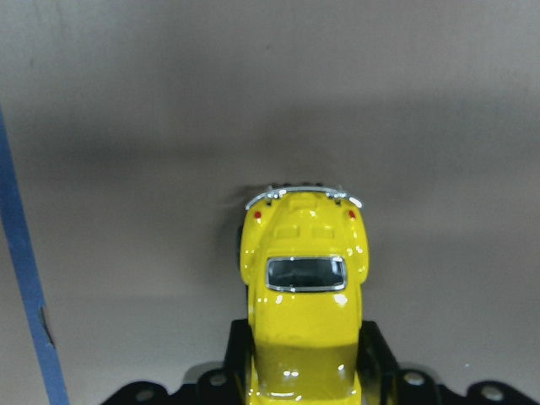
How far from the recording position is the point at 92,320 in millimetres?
177

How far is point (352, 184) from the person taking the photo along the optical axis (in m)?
0.152

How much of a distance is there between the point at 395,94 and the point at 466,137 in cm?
3.2

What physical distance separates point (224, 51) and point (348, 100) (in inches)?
1.87

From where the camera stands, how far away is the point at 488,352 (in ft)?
0.581

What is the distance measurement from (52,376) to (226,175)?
13.6cm

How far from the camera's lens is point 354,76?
0.138m

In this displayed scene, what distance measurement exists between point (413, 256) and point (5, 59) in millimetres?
173

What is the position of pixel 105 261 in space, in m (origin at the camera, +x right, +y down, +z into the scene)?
(-0.072, 0.026, 0.167)

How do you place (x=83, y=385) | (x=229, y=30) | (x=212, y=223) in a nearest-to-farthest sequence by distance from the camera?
(x=229, y=30) → (x=212, y=223) → (x=83, y=385)

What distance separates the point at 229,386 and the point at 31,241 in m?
0.111

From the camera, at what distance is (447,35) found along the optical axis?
0.436ft

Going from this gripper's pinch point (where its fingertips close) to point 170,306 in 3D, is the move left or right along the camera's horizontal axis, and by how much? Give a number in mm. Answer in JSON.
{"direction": "left", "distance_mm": 58}

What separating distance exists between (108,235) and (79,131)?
4.4cm

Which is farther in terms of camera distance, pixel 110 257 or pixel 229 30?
pixel 110 257

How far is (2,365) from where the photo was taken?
188 millimetres

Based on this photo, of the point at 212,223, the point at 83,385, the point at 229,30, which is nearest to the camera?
the point at 229,30

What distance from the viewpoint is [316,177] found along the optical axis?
15.1cm

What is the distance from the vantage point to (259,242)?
140 millimetres

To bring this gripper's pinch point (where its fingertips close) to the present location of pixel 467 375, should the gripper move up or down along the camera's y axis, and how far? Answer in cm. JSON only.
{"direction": "down", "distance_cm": 2.3}

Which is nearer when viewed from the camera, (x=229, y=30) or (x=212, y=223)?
(x=229, y=30)

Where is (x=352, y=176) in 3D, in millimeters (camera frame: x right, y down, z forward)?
(30, -10, 151)

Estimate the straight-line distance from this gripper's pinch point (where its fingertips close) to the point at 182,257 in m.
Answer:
0.061

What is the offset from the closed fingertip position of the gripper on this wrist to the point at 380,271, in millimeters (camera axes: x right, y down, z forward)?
(33, -29, 4)

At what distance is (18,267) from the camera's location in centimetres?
16.9

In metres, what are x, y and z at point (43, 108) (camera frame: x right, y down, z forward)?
(-0.086, -0.035, 0.145)

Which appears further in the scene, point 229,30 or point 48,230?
point 48,230
